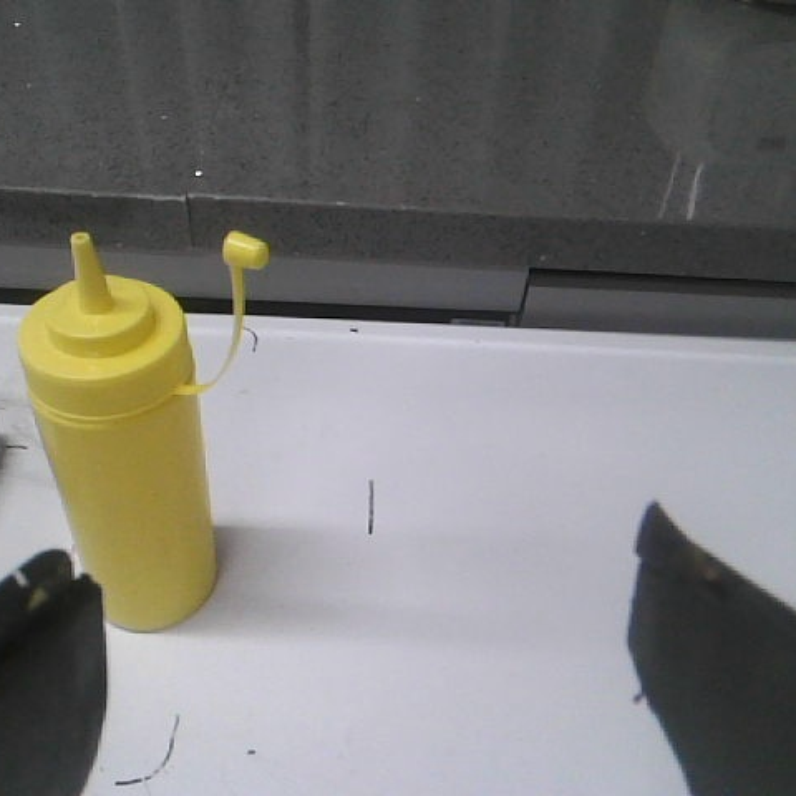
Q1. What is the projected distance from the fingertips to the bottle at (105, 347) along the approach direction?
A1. 17.4 centimeters

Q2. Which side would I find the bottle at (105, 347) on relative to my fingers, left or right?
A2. Left

